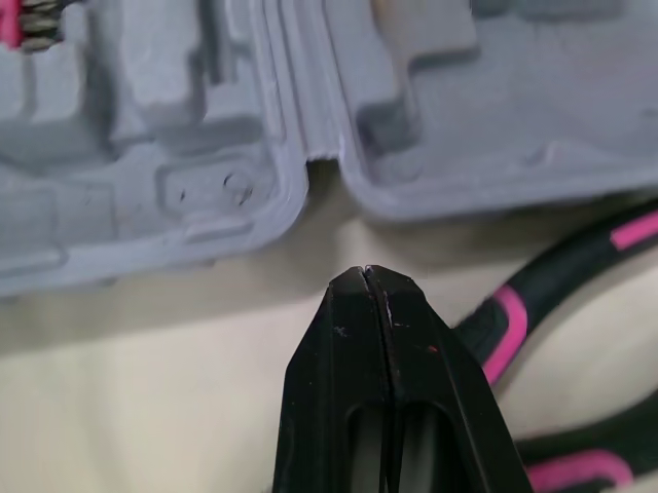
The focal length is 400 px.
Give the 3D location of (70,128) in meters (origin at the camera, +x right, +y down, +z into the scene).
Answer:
(-0.069, -0.032, 0.105)

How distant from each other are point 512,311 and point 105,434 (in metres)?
0.105

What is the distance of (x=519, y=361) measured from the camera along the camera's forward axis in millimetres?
104

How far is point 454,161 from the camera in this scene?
0.373ft

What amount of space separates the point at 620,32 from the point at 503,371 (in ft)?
0.365

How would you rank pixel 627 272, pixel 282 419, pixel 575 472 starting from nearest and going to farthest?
1. pixel 282 419
2. pixel 575 472
3. pixel 627 272

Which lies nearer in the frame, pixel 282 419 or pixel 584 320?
pixel 282 419

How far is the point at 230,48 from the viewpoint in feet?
0.349

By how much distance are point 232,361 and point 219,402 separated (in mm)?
11

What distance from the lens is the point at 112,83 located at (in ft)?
0.375

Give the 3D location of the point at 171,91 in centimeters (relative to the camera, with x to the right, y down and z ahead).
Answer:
(-4.1, -4.1, 10.3)

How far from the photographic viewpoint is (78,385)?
102 millimetres

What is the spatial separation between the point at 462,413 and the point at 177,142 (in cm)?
9.6

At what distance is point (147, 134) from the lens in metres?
0.111

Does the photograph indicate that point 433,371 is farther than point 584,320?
No

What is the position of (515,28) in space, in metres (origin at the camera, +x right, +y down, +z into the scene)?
(0.056, -0.068, 0.123)

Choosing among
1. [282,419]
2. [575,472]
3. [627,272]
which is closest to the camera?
[282,419]

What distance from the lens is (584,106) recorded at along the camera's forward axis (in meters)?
0.118

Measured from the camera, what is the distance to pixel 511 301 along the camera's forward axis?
97 mm

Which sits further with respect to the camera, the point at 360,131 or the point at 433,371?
the point at 360,131

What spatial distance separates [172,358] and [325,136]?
0.069 metres

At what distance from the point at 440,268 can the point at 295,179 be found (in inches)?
1.81

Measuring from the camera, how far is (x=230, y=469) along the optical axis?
0.099 meters
